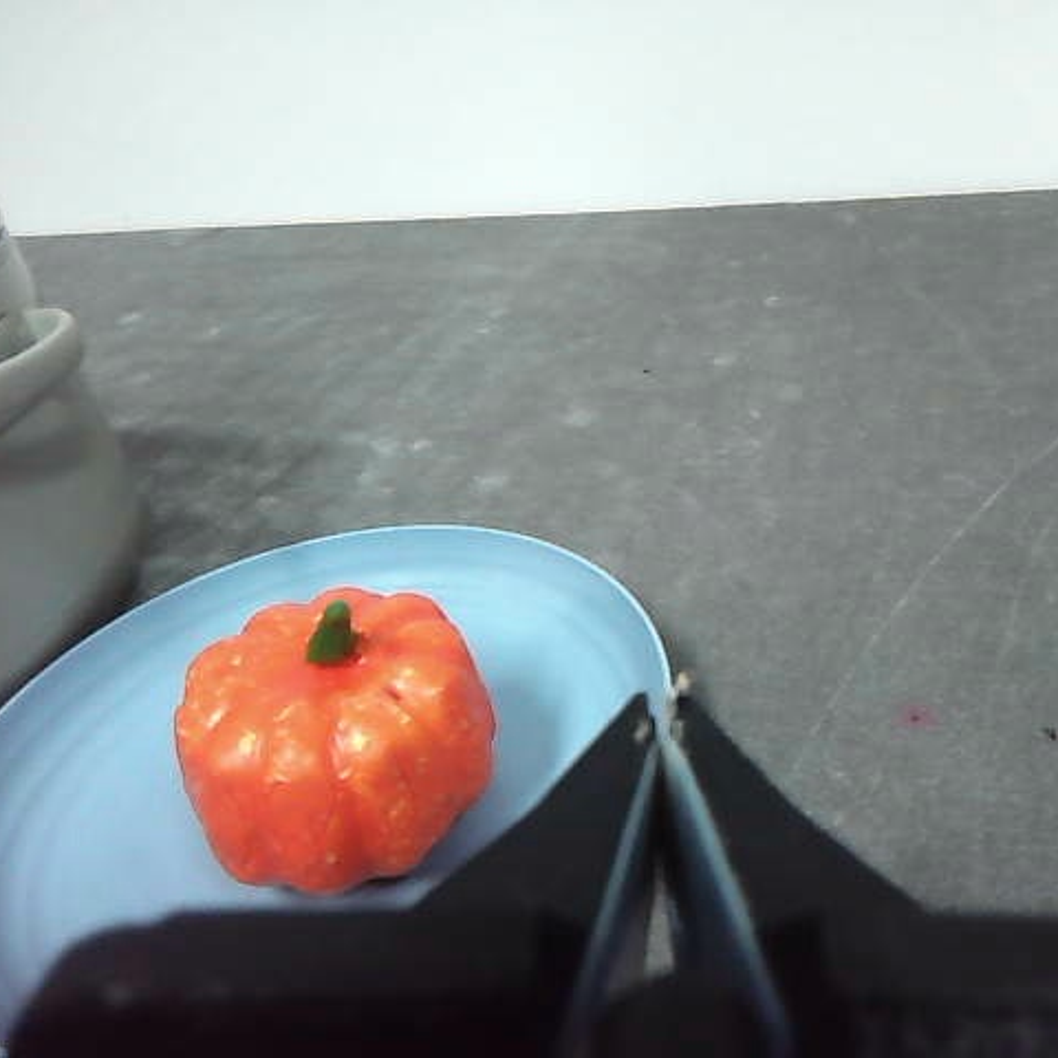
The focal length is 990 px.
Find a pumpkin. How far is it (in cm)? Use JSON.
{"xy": [336, 739], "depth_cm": 23.0}
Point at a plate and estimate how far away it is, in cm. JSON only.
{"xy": [71, 816], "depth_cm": 28.5}
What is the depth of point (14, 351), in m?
0.293
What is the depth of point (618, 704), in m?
0.296
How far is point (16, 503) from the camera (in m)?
0.294
